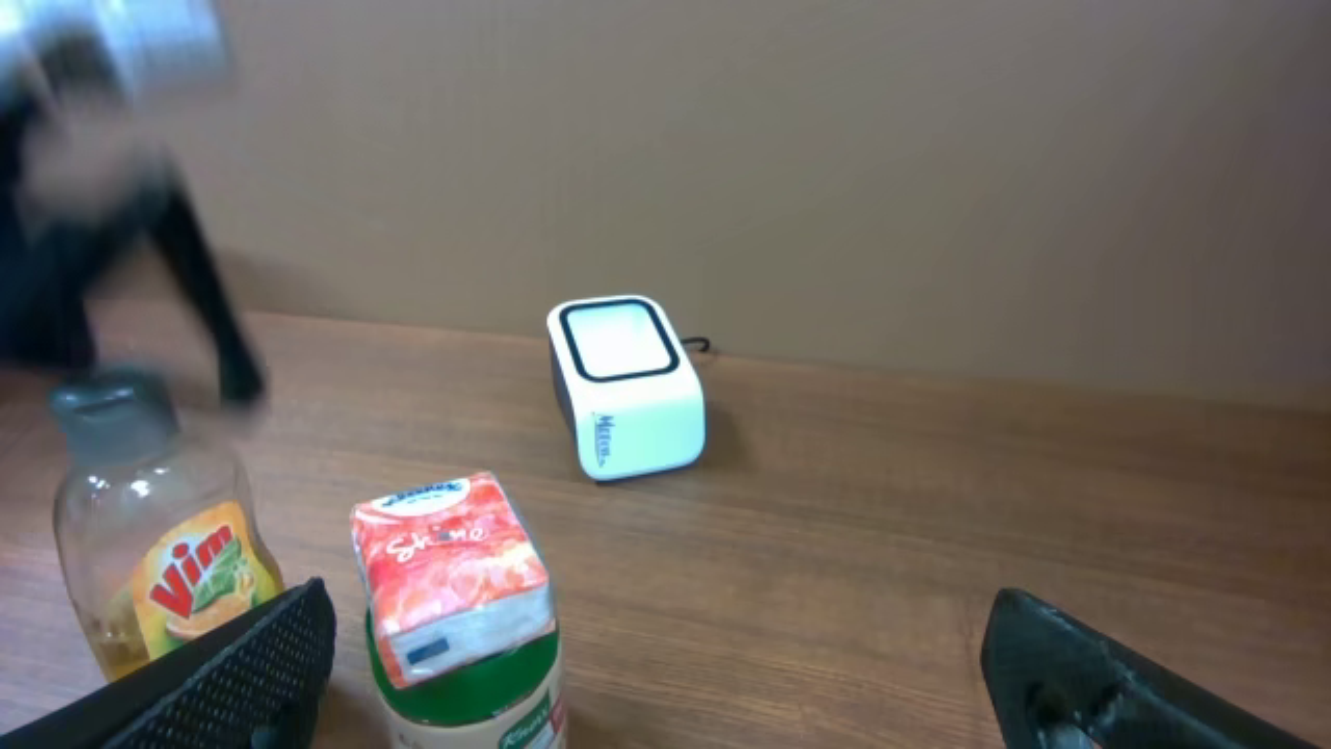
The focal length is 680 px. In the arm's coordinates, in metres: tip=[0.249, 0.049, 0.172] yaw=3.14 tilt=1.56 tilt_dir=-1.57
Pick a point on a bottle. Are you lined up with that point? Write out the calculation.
Bottle: at (154, 552)
Going straight down, the gripper lands: below the picture
Offset right in the picture ≈ -0.171 m
Offset up in the picture ≈ 0.108 m
Picture right, in the arm's axes = (cos(yaw), sin(yaw)) = (cos(3.14), sin(3.14)) = (-1.000, 0.002)
Picture up, in the arm's axes = (-sin(yaw), cos(yaw)) = (-0.002, -1.000)
Move = offset right × picture right + offset up × picture up = -0.171 × (-1.000, 0.002) + 0.108 × (-0.002, -1.000) = (0.171, -0.108) m
New position = tip + move = (0.249, 0.049) + (0.171, -0.108) = (0.420, -0.059) m
Distance to move = √(0.171² + (-0.108)²) = 0.202 m
Lined up (within 0.02 m)? 0.202 ≥ 0.02, so no
